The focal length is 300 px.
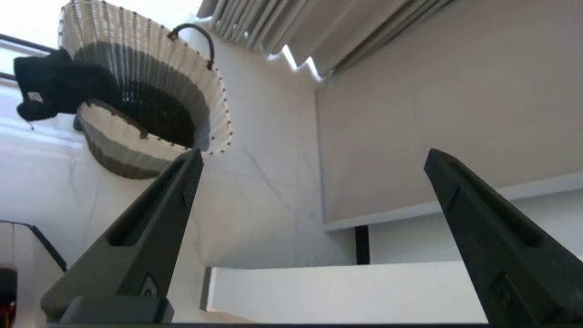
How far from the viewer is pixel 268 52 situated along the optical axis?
1.514m

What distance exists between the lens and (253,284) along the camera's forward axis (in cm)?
90.5

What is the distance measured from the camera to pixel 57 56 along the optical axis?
2.100 feet

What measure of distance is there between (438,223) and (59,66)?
4.369ft

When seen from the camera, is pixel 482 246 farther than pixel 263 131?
No

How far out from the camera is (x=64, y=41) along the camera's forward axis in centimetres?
68.2

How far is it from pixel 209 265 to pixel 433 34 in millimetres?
1315

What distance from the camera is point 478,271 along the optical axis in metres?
0.140

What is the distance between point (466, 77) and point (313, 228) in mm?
927

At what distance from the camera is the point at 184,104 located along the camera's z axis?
1063 mm

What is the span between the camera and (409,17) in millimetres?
1298

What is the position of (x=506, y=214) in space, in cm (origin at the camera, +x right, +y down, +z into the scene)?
(10.1, 2.4, 13.5)

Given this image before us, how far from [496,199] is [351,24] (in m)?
1.431

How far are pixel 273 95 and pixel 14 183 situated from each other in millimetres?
1072

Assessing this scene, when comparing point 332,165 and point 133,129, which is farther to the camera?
point 332,165

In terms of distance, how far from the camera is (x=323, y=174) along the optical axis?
1551mm

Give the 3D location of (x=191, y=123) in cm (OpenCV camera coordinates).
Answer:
(-36.5, -14.6, 108.1)

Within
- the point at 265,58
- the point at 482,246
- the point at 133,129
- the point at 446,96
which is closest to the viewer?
the point at 482,246

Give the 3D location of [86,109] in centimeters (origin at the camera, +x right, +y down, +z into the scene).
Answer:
(-49.5, -12.8, 70.1)

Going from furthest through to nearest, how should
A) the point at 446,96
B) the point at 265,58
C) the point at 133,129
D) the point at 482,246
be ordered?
the point at 265,58 → the point at 446,96 → the point at 133,129 → the point at 482,246

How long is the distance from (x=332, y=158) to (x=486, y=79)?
0.737 meters

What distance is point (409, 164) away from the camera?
1.187m

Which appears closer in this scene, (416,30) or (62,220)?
(62,220)
